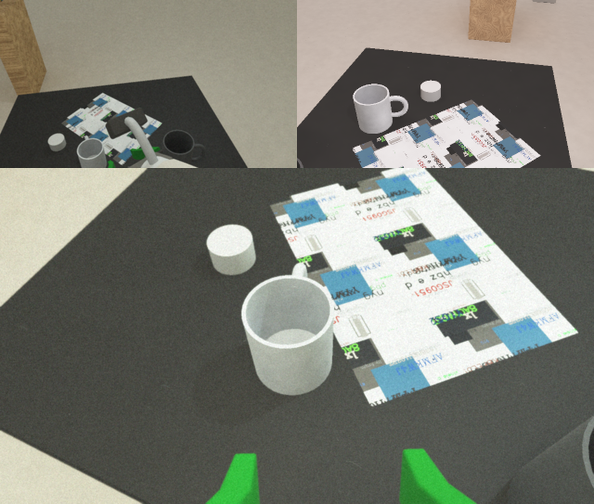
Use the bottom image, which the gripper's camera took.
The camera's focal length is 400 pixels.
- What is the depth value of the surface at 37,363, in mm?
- The surface at 37,363 sits about 385 millimetres away.
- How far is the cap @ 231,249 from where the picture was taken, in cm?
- Roughly 42.0 centimetres from the viewpoint.
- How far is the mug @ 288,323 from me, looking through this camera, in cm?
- About 38.1 centimetres from the camera.
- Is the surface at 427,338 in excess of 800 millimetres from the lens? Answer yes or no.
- No.
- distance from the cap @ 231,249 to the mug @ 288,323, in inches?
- I get 4.2 inches.
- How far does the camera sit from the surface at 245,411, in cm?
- 34.6 centimetres from the camera.
